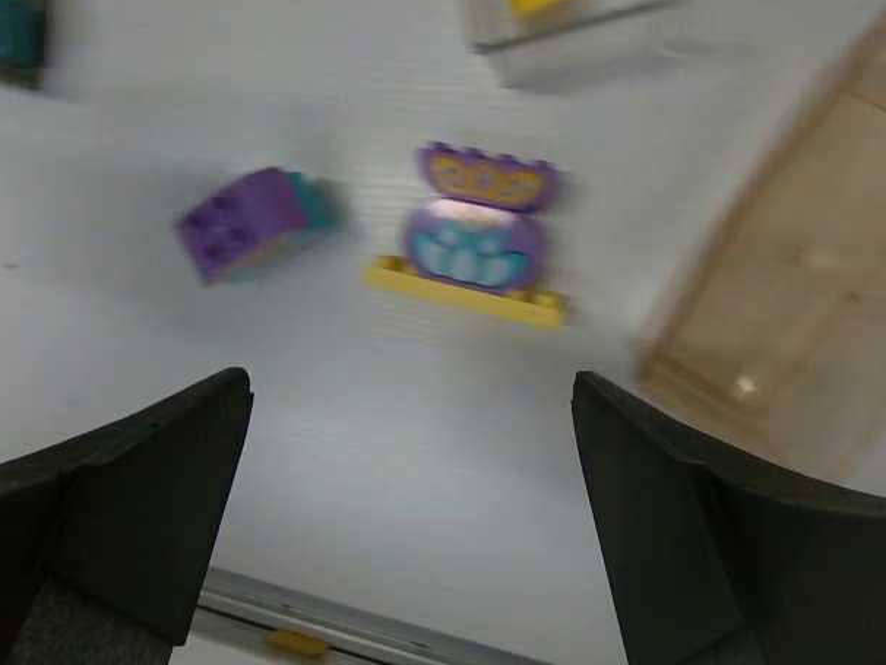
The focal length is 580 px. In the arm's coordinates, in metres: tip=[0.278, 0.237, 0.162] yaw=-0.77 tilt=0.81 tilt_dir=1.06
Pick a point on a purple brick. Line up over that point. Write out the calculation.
Purple brick: at (237, 222)
Going straight down, the gripper lands at: (497, 320)
Offset right in the image ≈ -0.107 m
Offset up in the image ≈ 0.046 m
Image right, in the arm's axes = (cos(yaw), sin(yaw)) = (cos(-0.77), sin(-0.77)) = (0.718, -0.696)
Image up, in the arm's axes = (-sin(yaw), cos(yaw)) = (0.696, 0.718)
Move = offset right × image right + offset up × image up = -0.107 × (0.718, -0.696) + 0.046 × (0.696, 0.718) = (-0.045, 0.107) m
Goal = tip + move = (0.278, 0.237) + (-0.045, 0.107) = (0.233, 0.344) m
Length of the move = √((-0.045)² + 0.107²) = 0.116 m
Already lined up (within 0.02 m)? 0.116 ≥ 0.02, so no
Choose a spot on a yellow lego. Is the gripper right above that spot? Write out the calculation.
Yellow lego: at (532, 307)
Going straight down, the gripper lands at: (497, 320)
Offset right in the image ≈ 0.020 m
Offset up in the image ≈ 0.010 m
Image right, in the arm's axes = (cos(yaw), sin(yaw)) = (cos(-0.77), sin(-0.77)) = (0.718, -0.696)
Image up, in the arm's axes = (-sin(yaw), cos(yaw)) = (0.696, 0.718)
Move = offset right × image right + offset up × image up = 0.020 × (0.718, -0.696) + 0.010 × (0.696, 0.718) = (0.021, -0.007) m
Goal = tip + move = (0.278, 0.237) + (0.021, -0.007) = (0.299, 0.230) m
Length of the move = √(0.021² + (-0.007)²) = 0.022 m
Lined up (within 0.02 m)? 0.022 ≥ 0.02, so no
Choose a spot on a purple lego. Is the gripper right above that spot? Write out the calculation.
Purple lego: at (510, 183)
Going straight down, the gripper lands at: (497, 320)
Offset right in the image ≈ 0.009 m
Offset up in the image ≈ 0.064 m
Image right, in the arm's axes = (cos(yaw), sin(yaw)) = (cos(-0.77), sin(-0.77)) = (0.718, -0.696)
Image up, in the arm's axes = (-sin(yaw), cos(yaw)) = (0.696, 0.718)
Move = offset right × image right + offset up × image up = 0.009 × (0.718, -0.696) + 0.064 × (0.696, 0.718) = (0.051, 0.040) m
Goal = tip + move = (0.278, 0.237) + (0.051, 0.040) = (0.329, 0.277) m
Length of the move = √(0.051² + 0.040²) = 0.065 m
Lined up (within 0.02 m)? 0.065 ≥ 0.02, so no
